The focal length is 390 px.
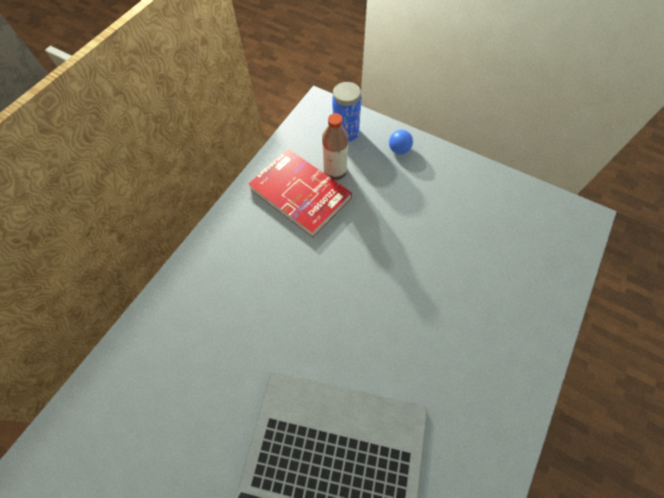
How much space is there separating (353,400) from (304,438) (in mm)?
111

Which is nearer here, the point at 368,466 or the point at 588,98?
the point at 368,466

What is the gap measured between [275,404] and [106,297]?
69.7cm

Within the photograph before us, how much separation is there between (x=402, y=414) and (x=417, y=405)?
32 mm

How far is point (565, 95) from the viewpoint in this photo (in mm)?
1114

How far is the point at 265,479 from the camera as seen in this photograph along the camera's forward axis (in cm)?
68.1

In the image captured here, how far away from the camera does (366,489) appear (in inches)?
26.49

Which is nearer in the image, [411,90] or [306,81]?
[411,90]

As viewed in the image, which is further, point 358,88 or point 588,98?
point 588,98

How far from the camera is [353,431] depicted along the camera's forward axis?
0.714m

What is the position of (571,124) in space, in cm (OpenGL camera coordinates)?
(71.8, 37.2, -117.4)

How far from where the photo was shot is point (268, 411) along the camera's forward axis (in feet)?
2.396

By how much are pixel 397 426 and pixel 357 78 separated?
191.2cm

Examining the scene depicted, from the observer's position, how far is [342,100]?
0.903m

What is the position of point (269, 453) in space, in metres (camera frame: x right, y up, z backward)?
(-0.112, -0.366, -0.700)

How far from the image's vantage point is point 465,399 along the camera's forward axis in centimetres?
74.6

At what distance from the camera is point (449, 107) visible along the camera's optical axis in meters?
1.353
